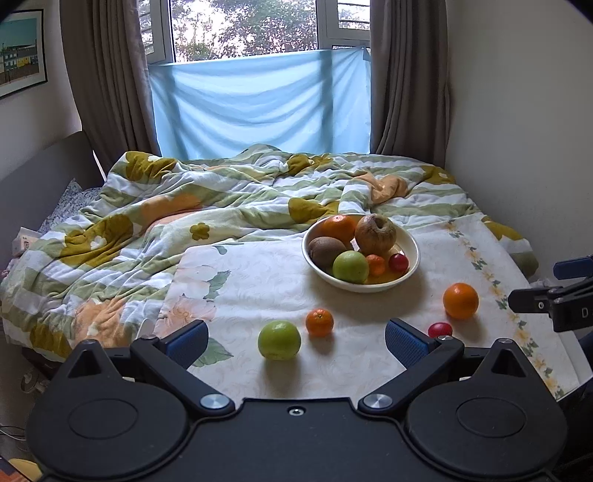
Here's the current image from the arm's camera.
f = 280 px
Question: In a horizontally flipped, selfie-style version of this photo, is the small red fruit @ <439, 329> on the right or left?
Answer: left

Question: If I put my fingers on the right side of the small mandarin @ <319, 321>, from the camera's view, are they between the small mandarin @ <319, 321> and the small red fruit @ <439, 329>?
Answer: yes

